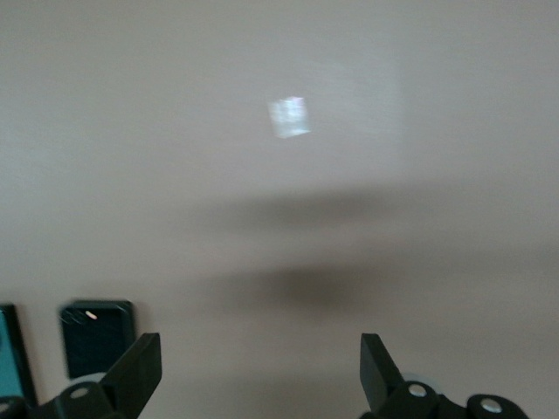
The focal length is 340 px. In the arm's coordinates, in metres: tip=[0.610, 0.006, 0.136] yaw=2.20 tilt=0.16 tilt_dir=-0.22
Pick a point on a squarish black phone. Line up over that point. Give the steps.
Squarish black phone: pixel (95, 337)
Spot straight below the gripper: (291, 249)
Error right in the image ~ -0.195 m
Error up in the image ~ -0.091 m
Image right, in the arm's axes = (cos(yaw), sin(yaw)) = (cos(2.20), sin(2.20)) = (-0.589, 0.808)
Image up, in the arm's axes = (-sin(yaw), cos(yaw)) = (-0.808, -0.589)
Move = error right * image right + error up * image up = -0.195 * (-0.589, 0.808) + (-0.091) * (-0.808, -0.589) = (0.188, -0.104) m
Target = tip + move = (0.610, 0.006) + (0.188, -0.104) = (0.798, -0.098) m
Length of the move = sqrt(0.188**2 + (-0.104)**2) = 0.215 m
Lined up before moving (within 0.02 m)? 0.215 >= 0.02, so no
